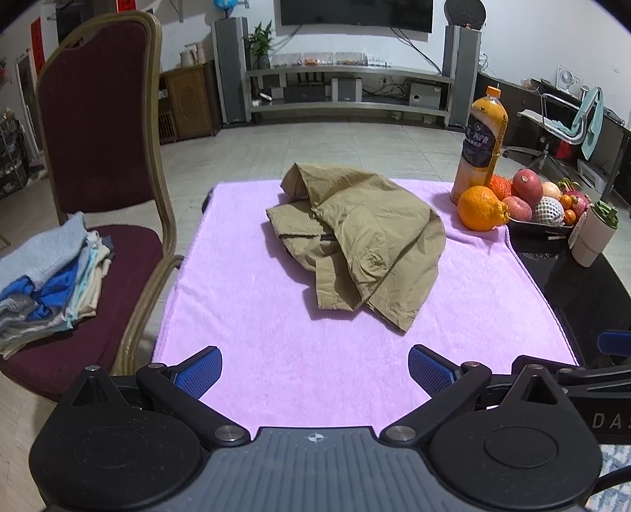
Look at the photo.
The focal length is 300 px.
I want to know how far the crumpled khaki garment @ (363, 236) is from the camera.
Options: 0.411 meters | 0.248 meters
0.411 meters
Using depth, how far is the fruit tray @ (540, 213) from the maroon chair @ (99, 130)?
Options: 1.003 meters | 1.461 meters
1.003 meters
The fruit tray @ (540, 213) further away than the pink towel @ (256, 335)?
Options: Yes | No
Yes
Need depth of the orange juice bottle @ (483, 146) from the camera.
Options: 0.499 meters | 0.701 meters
0.499 meters
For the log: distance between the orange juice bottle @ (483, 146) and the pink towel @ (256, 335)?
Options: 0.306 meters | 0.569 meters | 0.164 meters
0.569 meters
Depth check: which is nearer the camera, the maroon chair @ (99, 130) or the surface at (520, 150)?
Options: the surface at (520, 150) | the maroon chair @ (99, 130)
the maroon chair @ (99, 130)
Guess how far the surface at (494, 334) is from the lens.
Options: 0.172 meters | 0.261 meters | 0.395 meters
0.395 meters
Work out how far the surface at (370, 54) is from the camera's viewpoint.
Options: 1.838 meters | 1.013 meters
1.838 meters
